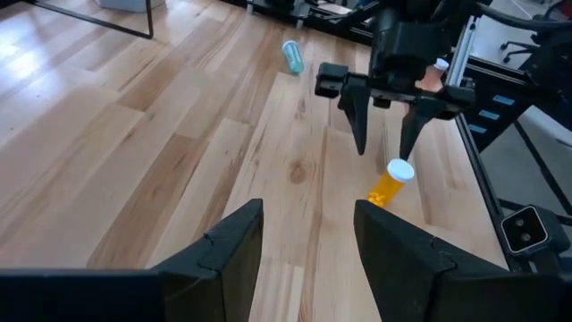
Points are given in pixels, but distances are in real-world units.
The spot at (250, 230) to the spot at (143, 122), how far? The distance is about 30.7 cm.
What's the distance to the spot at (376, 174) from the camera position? The spot at (376, 174) sits about 36.3 cm away.
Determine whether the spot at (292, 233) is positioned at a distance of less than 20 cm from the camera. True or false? False
